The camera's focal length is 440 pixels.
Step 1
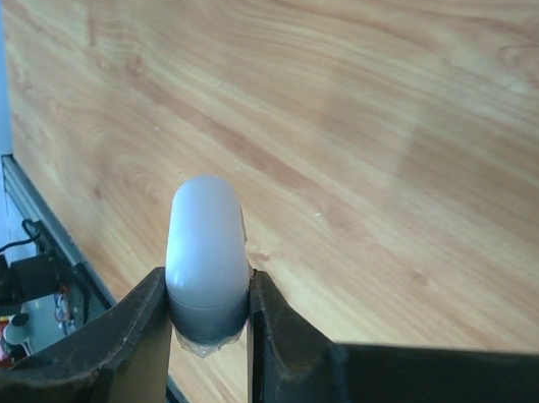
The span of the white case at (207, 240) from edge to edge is 2.3 cm.
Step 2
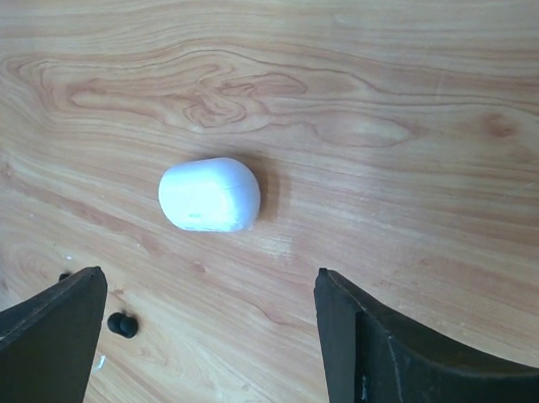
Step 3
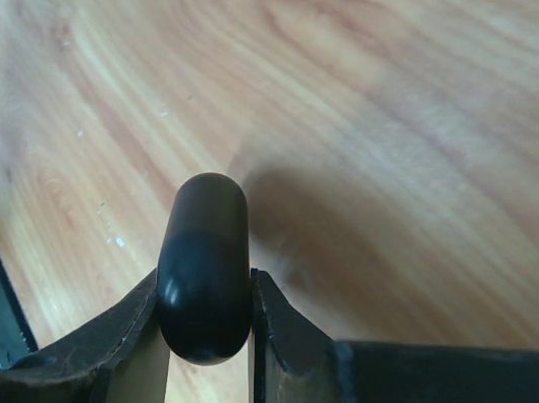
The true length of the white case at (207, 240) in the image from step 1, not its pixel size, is 5.8 cm.
